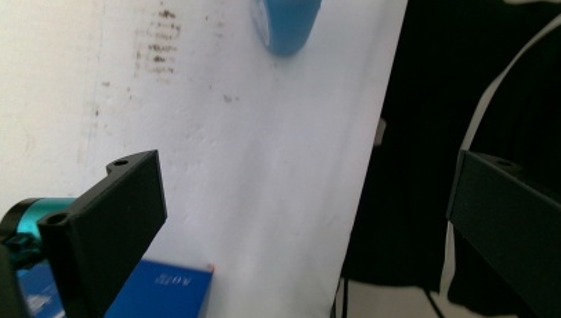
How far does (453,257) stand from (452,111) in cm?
18.7

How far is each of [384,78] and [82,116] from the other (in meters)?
0.321

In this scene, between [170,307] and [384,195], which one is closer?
[170,307]

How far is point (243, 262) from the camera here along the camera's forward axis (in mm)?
337

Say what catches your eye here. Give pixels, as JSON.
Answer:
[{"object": "bottle", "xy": [286, 18]}]

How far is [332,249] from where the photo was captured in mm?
340

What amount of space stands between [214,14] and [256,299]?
1.024 feet

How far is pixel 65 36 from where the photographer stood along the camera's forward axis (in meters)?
0.299

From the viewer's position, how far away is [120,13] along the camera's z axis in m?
0.299

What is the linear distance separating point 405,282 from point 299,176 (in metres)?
0.246

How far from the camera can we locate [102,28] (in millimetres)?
300

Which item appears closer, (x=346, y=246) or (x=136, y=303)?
(x=136, y=303)

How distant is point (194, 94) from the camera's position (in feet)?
1.023

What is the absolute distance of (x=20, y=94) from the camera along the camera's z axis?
30.4 centimetres

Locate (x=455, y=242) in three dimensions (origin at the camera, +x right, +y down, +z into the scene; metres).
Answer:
(0.223, 0.107, 0.381)

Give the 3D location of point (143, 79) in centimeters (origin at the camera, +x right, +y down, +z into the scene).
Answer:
(-14.2, -8.2, 30.8)

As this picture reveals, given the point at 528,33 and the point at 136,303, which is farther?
the point at 528,33

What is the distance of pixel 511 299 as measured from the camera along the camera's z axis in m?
0.371
